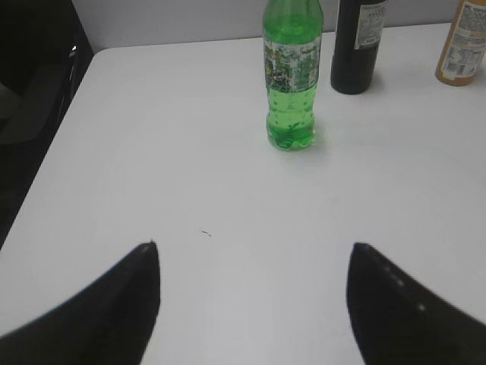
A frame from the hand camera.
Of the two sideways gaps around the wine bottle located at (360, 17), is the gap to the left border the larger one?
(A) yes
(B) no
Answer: A
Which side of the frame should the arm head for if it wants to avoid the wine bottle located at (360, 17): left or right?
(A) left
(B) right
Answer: A
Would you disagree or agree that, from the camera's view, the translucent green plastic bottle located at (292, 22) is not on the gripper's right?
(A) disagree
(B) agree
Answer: A
